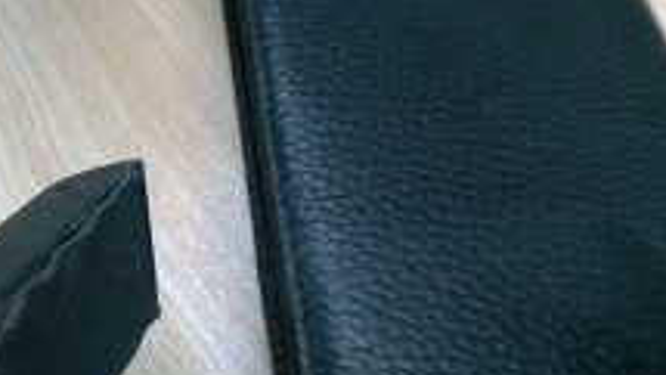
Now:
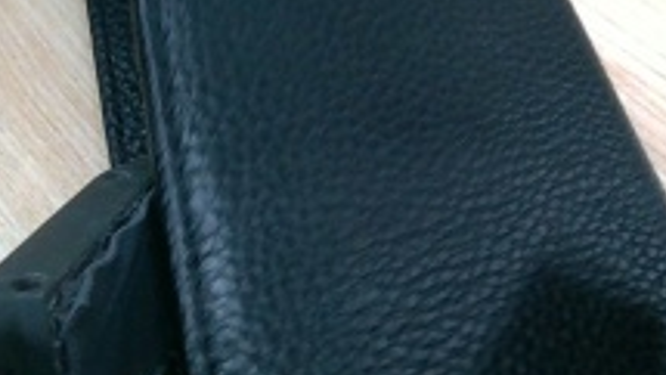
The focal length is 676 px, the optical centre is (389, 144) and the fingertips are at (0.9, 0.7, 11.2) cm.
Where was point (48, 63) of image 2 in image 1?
[189, 86]
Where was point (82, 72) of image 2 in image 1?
[220, 97]
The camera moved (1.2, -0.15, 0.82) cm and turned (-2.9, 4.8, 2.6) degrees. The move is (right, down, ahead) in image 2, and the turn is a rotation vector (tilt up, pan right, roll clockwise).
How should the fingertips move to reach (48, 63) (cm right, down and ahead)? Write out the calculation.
Same point in image 1: (189, 86)
Lens distortion: small
Without the rotation = (189, 86) rotated by (2.9, -4.8, -2.6) degrees = (121, 60)
Parallax in x = 121 − 48 = 73 px
Pixels from centre = 121 − 389 = -268 px
Depth = (focal length × move right − pixels from centre × move ahead) ÷ parallax = (676 × 1.2 − (-268) × 0.82) ÷ 73 = (811.2 − (-219.76)) ÷ 73 = 1030.96 ÷ 73 = 14.1 cm
Right of the camera = (x − centre x) × depth ÷ focal length = (48 − 389) × 14.1 ÷ 676 = -7.1 cm
Down from the camera = (y − centre y) × depth ÷ focal length = (63 − 144) × 14.1 ÷ 676 = -1.7 cm
From the fingertips = (right, down, depth) − fingertips = (-7.1, -1.7, 14.1) − (0.9, 0.7, 11.2) = (-8.0, -2.4, 2.9) cm
Would the fingertips close on that exact spot? no
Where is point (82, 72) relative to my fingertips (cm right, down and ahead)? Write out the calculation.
Same point in image 1: (220, 97)
Lens distortion: small
Without the rotation = (220, 97) rotated by (2.9, -4.8, -2.6) degrees = (155, 70)
Parallax in x = 155 − 82 = 73 px
Pixels from centre = 155 − 389 = -234 px
Depth = (focal length × move right − pixels from centre × move ahead) ÷ parallax = (676 × 1.2 − (-234) × 0.82) ÷ 73 = (811.2 − (-191.88)) ÷ 73 = 1003.08 ÷ 73 = 13.7 cm
Right of the camera = (x − centre x) × depth ÷ focal length = (82 − 389) × 13.7 ÷ 676 = -6.2 cm
Down from the camera = (y − centre y) × depth ÷ focal length = (72 − 144) × 13.7 ÷ 676 = -1.5 cm
From the fingertips = (right, down, depth) − fingertips = (-6.2, -1.5, 13.7) − (0.9, 0.7, 11.2) = (-7.1, -2.2, 2.5) cm
Would the fingertips close on that exact spot? no
